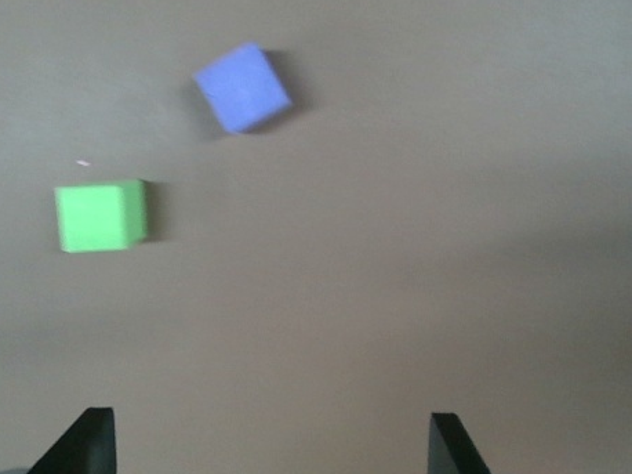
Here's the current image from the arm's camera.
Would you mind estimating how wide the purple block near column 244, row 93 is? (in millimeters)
~63 millimeters
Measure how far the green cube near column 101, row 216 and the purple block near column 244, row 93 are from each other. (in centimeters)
~17.4 centimeters
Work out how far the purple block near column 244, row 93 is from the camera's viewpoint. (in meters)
~0.469 meters
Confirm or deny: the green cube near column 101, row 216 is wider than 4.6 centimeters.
Yes
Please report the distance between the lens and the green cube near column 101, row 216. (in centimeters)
~49.2 centimeters
